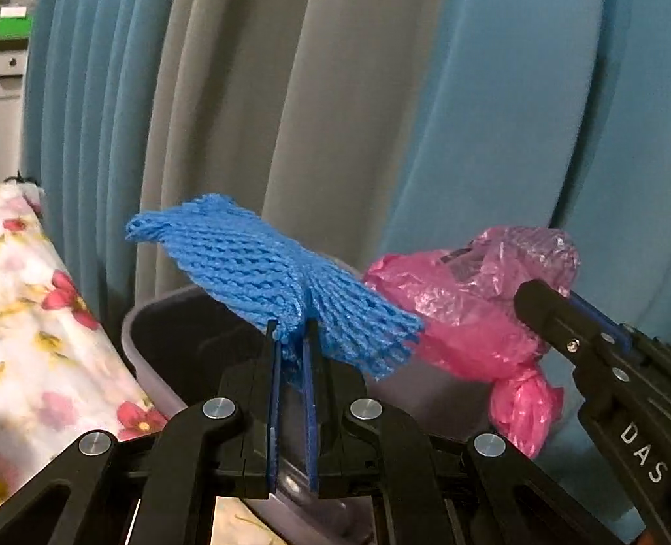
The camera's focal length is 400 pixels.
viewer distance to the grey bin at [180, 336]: 28.7 centimeters.
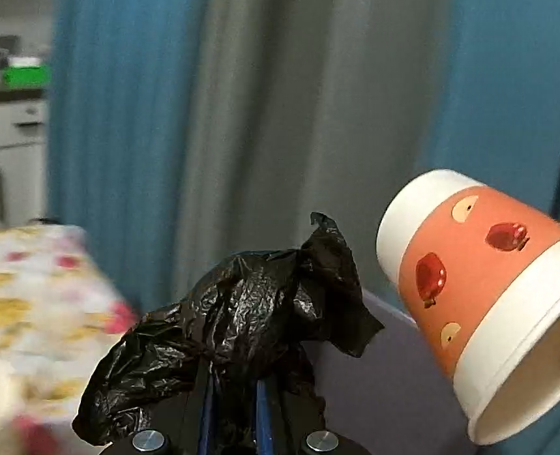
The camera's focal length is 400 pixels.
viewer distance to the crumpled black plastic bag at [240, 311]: 10.5 centimeters.
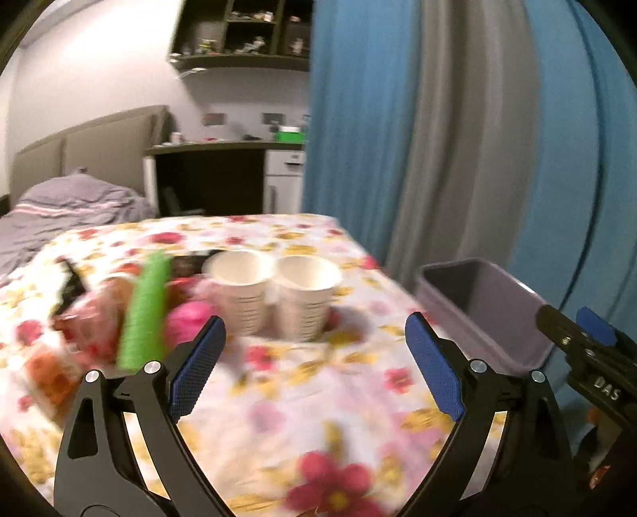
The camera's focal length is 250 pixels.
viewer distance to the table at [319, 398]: 18.8 centimeters.
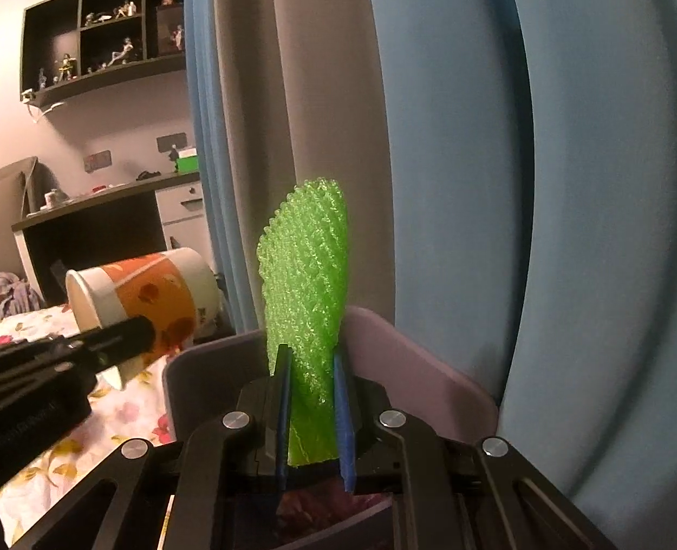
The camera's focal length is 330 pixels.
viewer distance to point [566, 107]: 11.1 centimeters.
